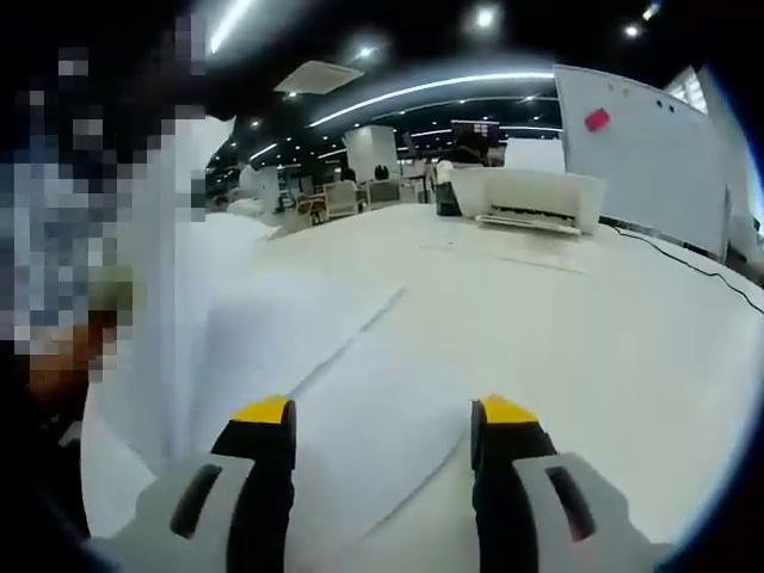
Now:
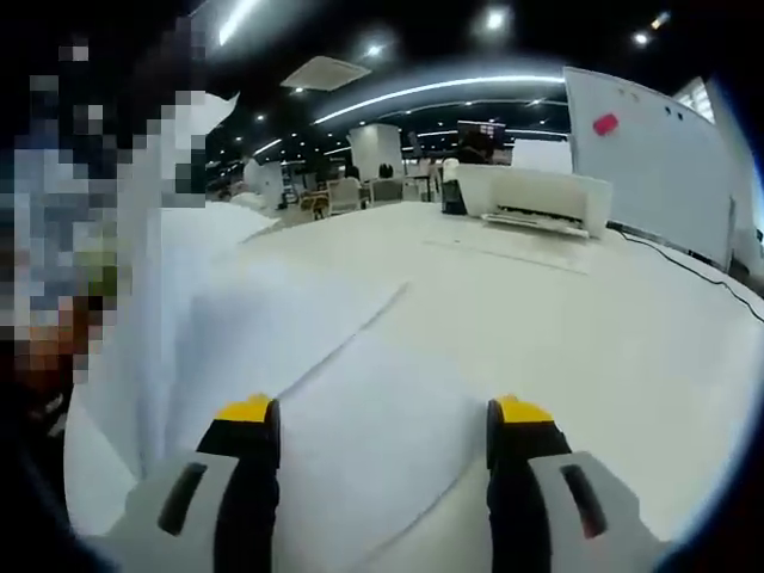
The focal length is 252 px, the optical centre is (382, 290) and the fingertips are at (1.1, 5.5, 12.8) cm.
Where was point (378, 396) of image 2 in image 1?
[379, 395]
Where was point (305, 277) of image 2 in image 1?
[307, 285]
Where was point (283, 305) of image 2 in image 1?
[289, 312]
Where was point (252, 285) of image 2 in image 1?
[258, 294]
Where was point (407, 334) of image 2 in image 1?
[405, 338]
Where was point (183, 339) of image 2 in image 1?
[198, 349]
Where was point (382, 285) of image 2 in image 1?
[381, 288]
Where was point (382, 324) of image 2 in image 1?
[381, 325]
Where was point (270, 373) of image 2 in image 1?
[277, 376]
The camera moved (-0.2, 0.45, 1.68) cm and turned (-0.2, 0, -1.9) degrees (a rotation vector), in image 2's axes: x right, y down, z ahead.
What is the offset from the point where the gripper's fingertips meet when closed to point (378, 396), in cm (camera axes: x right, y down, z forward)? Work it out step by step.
Same point in image 1: (379, 395)
Lens distortion: small
Corrected for the turn = (379, 395) rotated by (0.2, 0, 1.9) degrees = (376, 394)
Disparity in x = 376 - 378 = -2 px, too small to triangulate
Depth ≈ 13.5 cm
Right of the camera ≈ -0.2 cm
Down from the camera ≈ 6.0 cm
From the fingertips = (right, down, depth) - fingertips = (-0.2, 6.0, 13.5) - (1.1, 5.5, 12.8) = (-1.3, 0.5, 0.7) cm
Between the fingers? maybe
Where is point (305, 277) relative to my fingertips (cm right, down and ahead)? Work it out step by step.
Same point in image 1: (307, 285)
Lens distortion: small
Corrected for the turn = (307, 285) rotated by (0.2, 0, 1.9) degrees = (307, 282)
Disparity in y = 282 - 277 = 5 px, too small to triangulate
Depth ≈ 31.4 cm
Right of the camera ≈ -10.1 cm
Down from the camera ≈ -1.7 cm
From the fingertips = (right, down, depth) - fingertips = (-10.1, -1.7, 31.4) - (1.1, 5.5, 12.8) = (-11.2, -7.2, 18.6) cm
Between the fingers? no
